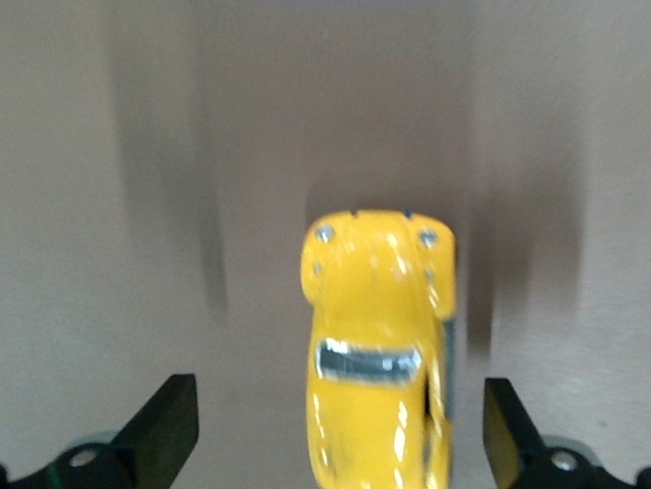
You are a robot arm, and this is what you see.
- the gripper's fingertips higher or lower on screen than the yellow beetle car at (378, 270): lower
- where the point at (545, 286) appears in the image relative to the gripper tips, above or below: above
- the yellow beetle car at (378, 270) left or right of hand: right
